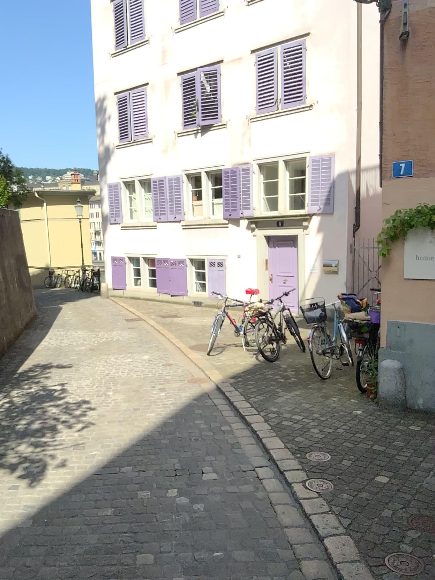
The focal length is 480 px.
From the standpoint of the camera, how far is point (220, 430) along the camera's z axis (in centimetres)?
443

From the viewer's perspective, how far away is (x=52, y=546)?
2.64 meters

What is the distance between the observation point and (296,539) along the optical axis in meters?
2.72

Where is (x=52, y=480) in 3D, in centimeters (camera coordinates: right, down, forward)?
(-117, 136, 342)

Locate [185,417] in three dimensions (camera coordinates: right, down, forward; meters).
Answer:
(-0.32, 1.27, 4.80)

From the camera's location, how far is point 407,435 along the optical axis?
4199 millimetres

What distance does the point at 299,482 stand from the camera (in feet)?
11.0

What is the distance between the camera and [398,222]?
4.77 m

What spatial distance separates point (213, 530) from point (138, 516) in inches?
18.9

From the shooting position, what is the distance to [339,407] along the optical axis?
4.95 m

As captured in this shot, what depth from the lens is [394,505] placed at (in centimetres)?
298

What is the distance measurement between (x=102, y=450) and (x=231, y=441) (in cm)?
108

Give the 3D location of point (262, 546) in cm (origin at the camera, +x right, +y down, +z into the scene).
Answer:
(24, 142, 267)

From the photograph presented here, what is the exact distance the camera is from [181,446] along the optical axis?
13.4ft
